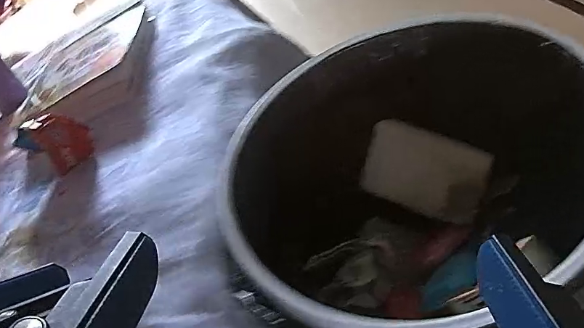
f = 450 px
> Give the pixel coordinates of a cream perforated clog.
I can't tell, because I don't see any cream perforated clog.
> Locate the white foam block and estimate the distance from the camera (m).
(x=424, y=171), 0.28 m
